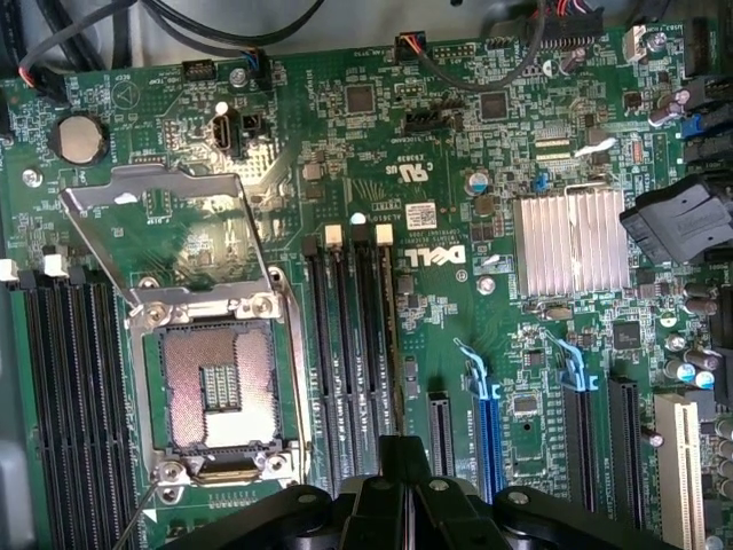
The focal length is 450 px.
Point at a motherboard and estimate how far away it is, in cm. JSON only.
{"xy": [281, 260], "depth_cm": 20.2}
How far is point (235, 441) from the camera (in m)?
0.20
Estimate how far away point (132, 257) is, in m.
0.20
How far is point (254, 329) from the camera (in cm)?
20.1
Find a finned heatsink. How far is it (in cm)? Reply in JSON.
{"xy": [570, 235], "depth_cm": 19.1}
